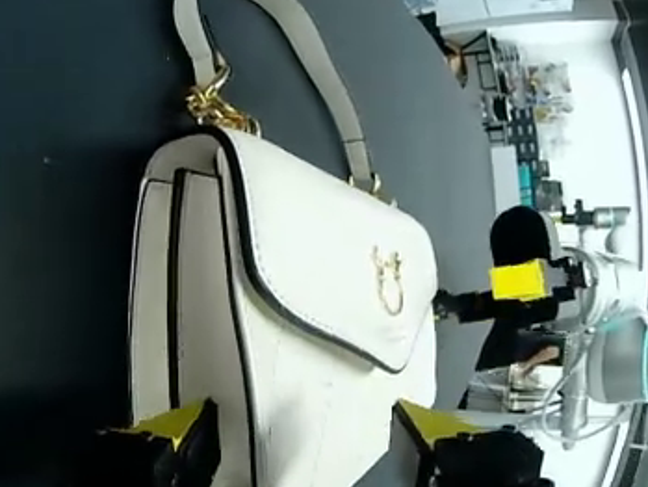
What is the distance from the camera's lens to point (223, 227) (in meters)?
0.10

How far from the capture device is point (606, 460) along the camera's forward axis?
3571mm

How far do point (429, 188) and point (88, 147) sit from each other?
446 mm

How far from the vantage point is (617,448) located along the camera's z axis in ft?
11.50

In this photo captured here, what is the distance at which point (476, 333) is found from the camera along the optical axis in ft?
2.83

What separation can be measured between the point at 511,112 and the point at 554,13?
163.2 cm

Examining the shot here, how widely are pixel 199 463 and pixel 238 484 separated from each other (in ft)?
0.09

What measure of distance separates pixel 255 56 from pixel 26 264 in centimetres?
15.7

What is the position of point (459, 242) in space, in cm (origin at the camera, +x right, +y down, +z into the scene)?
(24.2, -0.4, 67.4)

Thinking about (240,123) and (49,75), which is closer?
(49,75)

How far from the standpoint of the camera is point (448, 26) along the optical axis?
4.40m

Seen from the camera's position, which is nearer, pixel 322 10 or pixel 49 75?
pixel 49 75

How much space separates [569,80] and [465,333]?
5879 mm

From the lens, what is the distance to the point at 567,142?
4815 millimetres

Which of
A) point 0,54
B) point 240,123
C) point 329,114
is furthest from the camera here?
point 329,114

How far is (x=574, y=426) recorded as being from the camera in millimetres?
1667

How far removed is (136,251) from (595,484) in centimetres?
603.4

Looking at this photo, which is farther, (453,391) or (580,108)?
(580,108)

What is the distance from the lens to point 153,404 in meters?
0.12

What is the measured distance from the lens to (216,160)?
0.361ft

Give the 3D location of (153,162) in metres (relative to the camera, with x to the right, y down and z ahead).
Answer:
(-0.058, -0.028, 0.124)

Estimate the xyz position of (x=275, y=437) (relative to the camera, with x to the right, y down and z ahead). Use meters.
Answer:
(-0.013, 0.055, 0.102)

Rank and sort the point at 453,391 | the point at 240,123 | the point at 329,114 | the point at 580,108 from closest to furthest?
1. the point at 240,123
2. the point at 329,114
3. the point at 453,391
4. the point at 580,108
